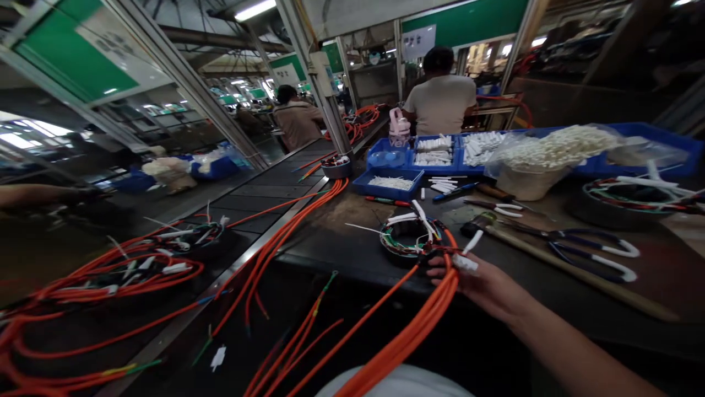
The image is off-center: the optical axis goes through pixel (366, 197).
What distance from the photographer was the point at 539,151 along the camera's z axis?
35.1 centimetres

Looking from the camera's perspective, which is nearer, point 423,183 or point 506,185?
point 506,185

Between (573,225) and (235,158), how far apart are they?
1370 millimetres

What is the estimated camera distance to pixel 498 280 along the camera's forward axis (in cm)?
21.8

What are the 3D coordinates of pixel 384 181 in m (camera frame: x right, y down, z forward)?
(0.064, -0.074, 0.609)

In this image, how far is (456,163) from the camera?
0.559m

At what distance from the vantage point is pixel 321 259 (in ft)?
1.447

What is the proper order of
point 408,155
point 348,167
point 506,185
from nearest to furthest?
1. point 506,185
2. point 408,155
3. point 348,167

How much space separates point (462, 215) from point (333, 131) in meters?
0.592

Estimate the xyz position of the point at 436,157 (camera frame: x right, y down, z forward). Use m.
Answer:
(0.266, -0.198, 0.649)

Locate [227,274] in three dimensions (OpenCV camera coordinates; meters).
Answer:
(-0.335, 0.247, 0.417)

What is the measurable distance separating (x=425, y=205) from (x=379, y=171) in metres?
0.239

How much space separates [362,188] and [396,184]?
0.119 m

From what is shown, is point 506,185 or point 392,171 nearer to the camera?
point 506,185

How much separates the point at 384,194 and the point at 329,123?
418 mm

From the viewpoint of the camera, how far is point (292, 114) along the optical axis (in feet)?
4.838

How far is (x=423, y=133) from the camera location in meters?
1.380

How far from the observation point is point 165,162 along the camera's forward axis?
2.829 ft

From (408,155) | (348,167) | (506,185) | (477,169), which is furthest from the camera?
(348,167)

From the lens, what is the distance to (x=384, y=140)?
0.774m

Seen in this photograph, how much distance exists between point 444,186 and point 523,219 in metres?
0.222

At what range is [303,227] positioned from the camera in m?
0.491

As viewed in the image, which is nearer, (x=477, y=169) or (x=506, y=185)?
(x=506, y=185)
